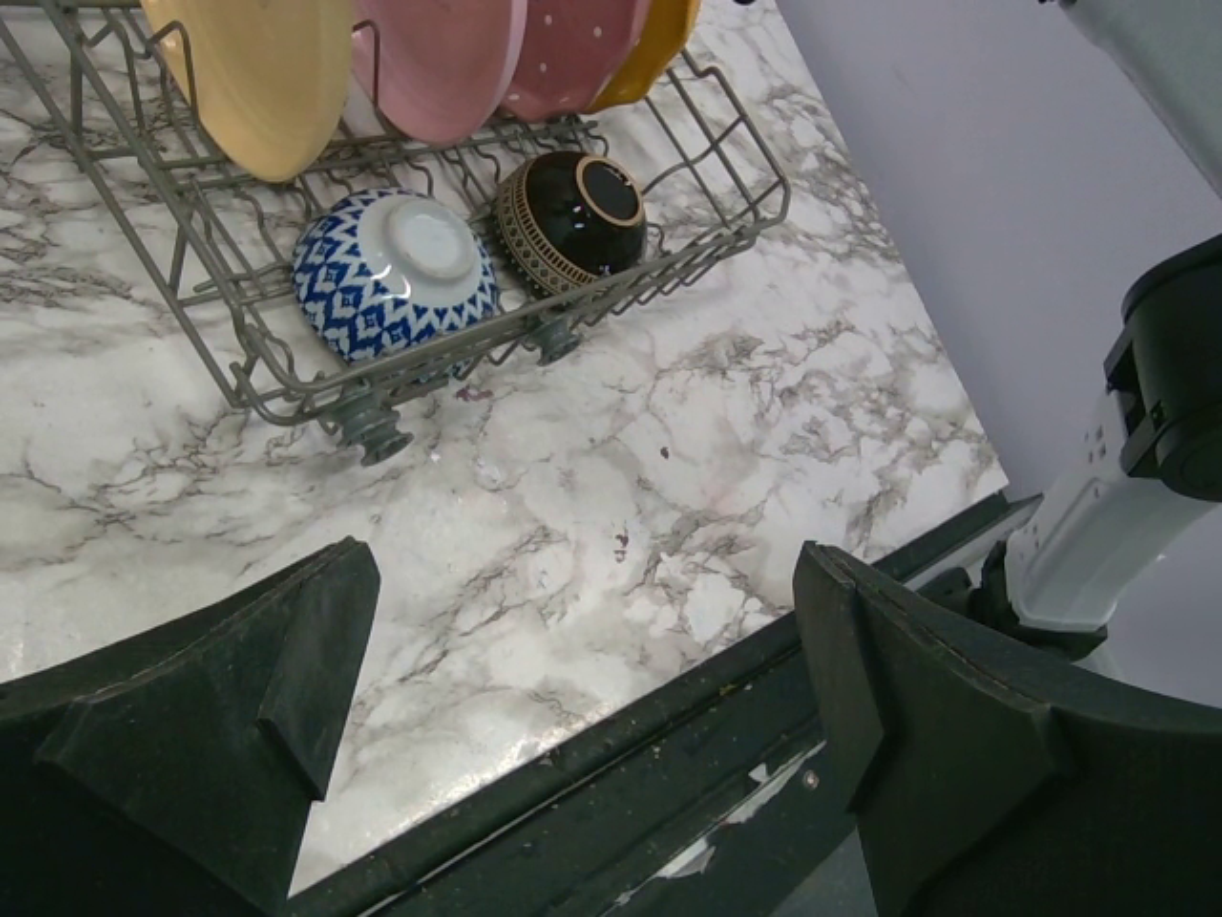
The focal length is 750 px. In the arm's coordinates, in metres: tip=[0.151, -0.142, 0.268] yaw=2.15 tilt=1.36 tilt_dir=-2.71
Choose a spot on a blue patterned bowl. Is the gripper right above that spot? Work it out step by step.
Blue patterned bowl: at (392, 272)
Where the gripper would land: (297, 708)
Gap right in the image ≈ -0.002 m
Gap up in the image ≈ 0.208 m
Image right, in the arm's axes = (cos(yaw), sin(yaw)) = (cos(2.15), sin(2.15)) = (-0.547, 0.837)
Image up, in the arm's axes = (-sin(yaw), cos(yaw)) = (-0.837, -0.547)
Move = gap right × image right + gap up × image up = -0.002 × (-0.547, 0.837) + 0.208 × (-0.837, -0.547) = (-0.173, -0.115) m
Goal = tip + move = (0.151, -0.142) + (-0.173, -0.115) = (-0.022, -0.257) m
Length of the move = √((-0.173)² + (-0.115)²) = 0.208 m
Lined up (within 0.02 m)? 0.208 ≥ 0.02, so no
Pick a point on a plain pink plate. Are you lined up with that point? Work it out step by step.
Plain pink plate: at (447, 58)
Where the gripper would land: (297, 708)
Gap right in the image ≈ 0.005 m
Gap up in the image ≈ 0.361 m
Image right, in the arm's axes = (cos(yaw), sin(yaw)) = (cos(2.15), sin(2.15)) = (-0.547, 0.837)
Image up, in the arm's axes = (-sin(yaw), cos(yaw)) = (-0.837, -0.547)
Move = gap right × image right + gap up × image up = 0.005 × (-0.547, 0.837) + 0.361 × (-0.837, -0.547) = (-0.305, -0.193) m
Goal = tip + move = (0.151, -0.142) + (-0.305, -0.193) = (-0.154, -0.335) m
Length of the move = √((-0.305)² + (-0.193)²) = 0.361 m
Lined up (within 0.02 m)? 0.361 ≥ 0.02, so no
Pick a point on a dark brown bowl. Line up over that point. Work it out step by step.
Dark brown bowl: at (569, 209)
Where the gripper would land: (297, 708)
Gap right in the image ≈ 0.098 m
Gap up in the image ≈ 0.302 m
Image right, in the arm's axes = (cos(yaw), sin(yaw)) = (cos(2.15), sin(2.15)) = (-0.547, 0.837)
Image up, in the arm's axes = (-sin(yaw), cos(yaw)) = (-0.837, -0.547)
Move = gap right × image right + gap up × image up = 0.098 × (-0.547, 0.837) + 0.302 × (-0.837, -0.547) = (-0.306, -0.083) m
Goal = tip + move = (0.151, -0.142) + (-0.306, -0.083) = (-0.155, -0.225) m
Length of the move = √((-0.306)² + (-0.083)²) = 0.317 m
Lined up before moving (within 0.02 m)? 0.317 ≥ 0.02, so no
